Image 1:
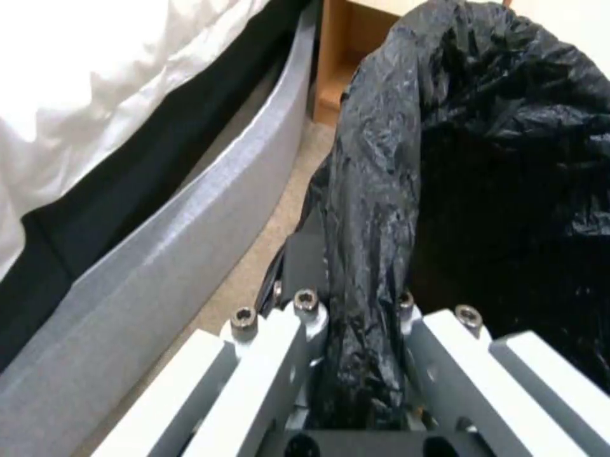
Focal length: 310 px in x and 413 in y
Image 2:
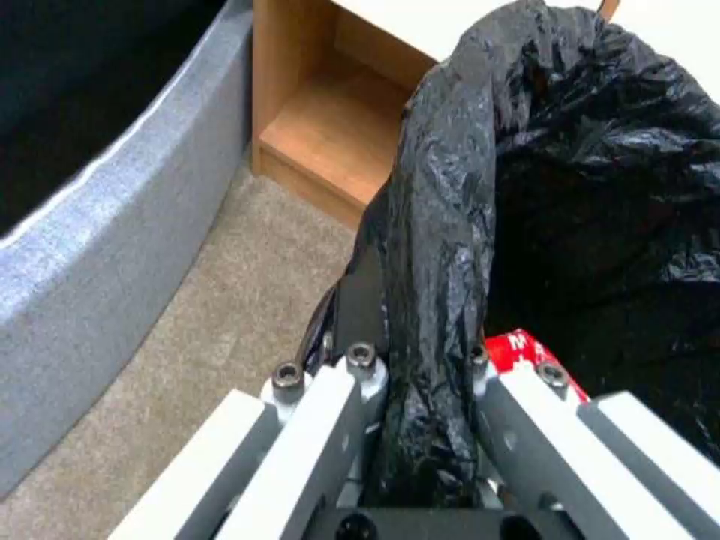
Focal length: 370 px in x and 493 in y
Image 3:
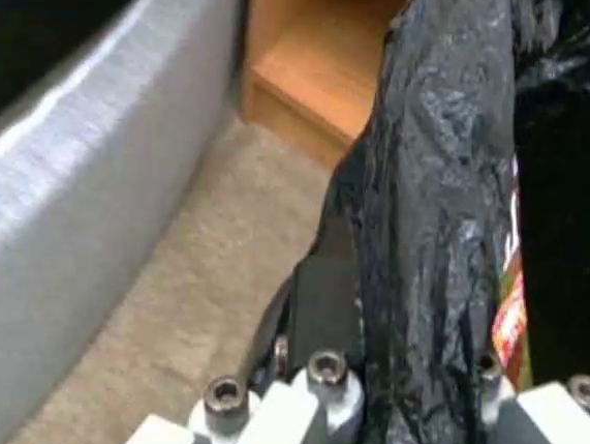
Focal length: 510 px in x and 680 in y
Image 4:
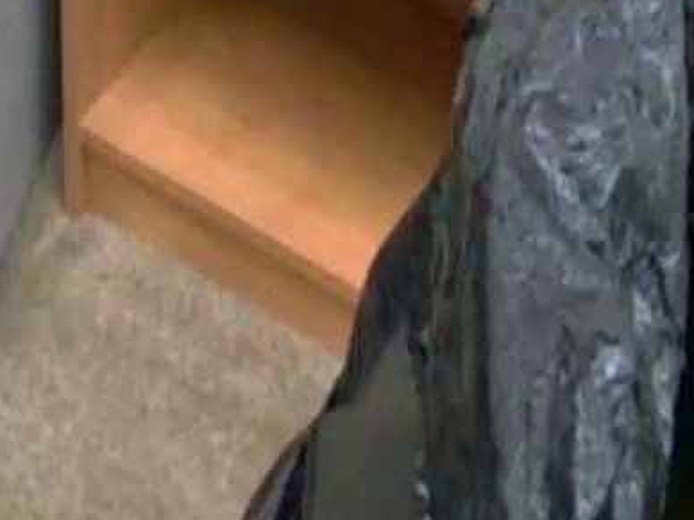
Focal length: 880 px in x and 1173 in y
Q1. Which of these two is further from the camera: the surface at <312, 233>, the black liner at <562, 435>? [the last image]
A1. the surface at <312, 233>

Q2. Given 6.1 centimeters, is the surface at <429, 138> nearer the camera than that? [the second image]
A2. no

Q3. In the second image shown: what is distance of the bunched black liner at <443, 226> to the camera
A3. around 10.0 centimeters

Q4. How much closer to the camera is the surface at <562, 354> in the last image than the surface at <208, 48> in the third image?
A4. 44.3 centimeters

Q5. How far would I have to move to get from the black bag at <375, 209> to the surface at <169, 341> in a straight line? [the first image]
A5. around 52.9 centimeters

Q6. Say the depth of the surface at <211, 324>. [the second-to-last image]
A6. around 53.4 centimeters

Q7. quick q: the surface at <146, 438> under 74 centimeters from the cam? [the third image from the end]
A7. yes

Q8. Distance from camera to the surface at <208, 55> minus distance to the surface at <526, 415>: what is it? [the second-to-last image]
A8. around 46.7 centimeters

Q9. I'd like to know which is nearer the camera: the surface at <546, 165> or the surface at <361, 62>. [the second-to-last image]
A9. the surface at <546, 165>

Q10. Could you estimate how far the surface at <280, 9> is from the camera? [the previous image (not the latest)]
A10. around 63.2 centimeters

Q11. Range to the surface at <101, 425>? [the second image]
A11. around 42.7 centimeters

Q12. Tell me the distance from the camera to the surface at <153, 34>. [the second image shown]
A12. around 45.8 centimeters

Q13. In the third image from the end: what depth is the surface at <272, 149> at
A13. around 62.4 centimeters

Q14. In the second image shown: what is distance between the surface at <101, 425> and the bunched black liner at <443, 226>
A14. around 48.5 centimeters

